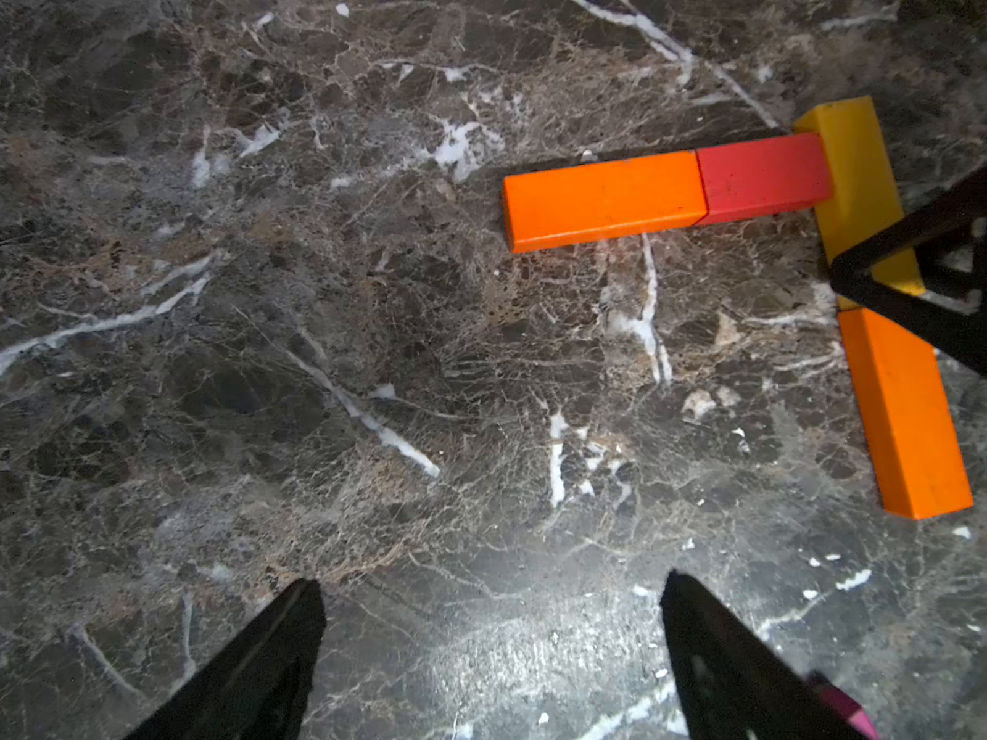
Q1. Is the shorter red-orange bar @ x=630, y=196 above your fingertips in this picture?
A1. yes

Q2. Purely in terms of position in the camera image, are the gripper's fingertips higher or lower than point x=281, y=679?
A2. higher

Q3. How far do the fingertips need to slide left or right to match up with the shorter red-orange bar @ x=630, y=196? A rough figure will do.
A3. right by 6cm

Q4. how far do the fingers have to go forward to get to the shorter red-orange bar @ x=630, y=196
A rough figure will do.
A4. 13cm

